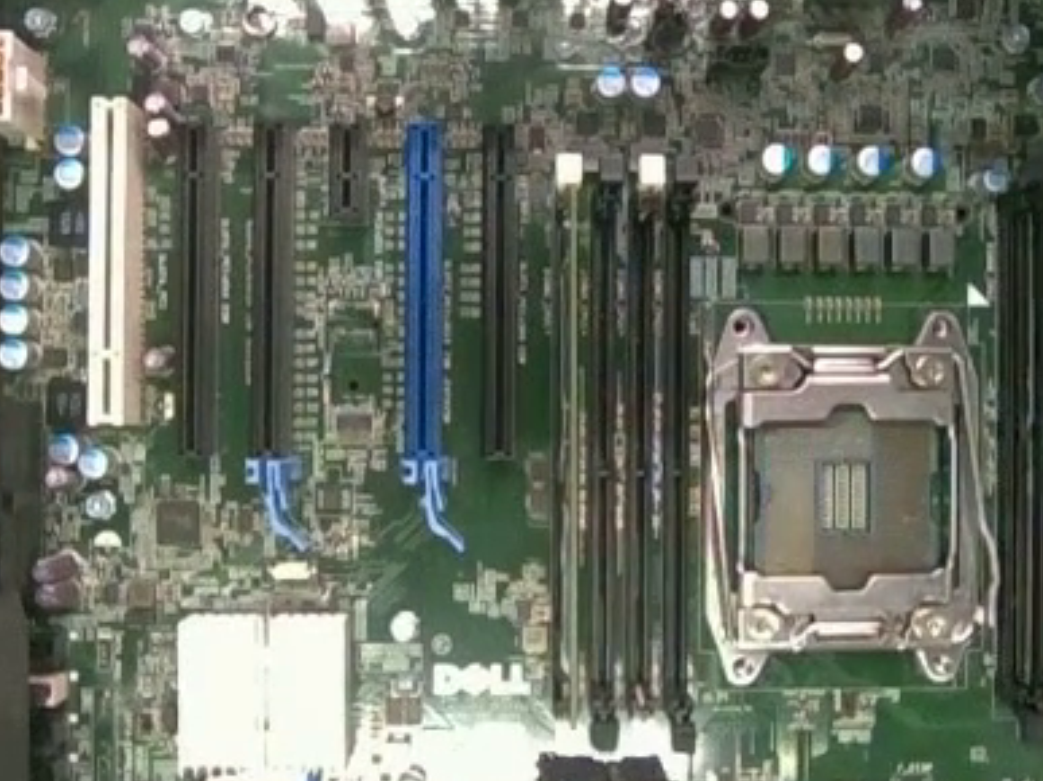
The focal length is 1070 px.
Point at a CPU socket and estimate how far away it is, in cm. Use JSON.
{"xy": [844, 507], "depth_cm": 29.3}
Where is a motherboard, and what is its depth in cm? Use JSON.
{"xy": [613, 364], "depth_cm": 29.2}
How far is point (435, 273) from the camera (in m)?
0.288
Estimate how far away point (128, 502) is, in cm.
28.8
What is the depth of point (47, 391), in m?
0.283
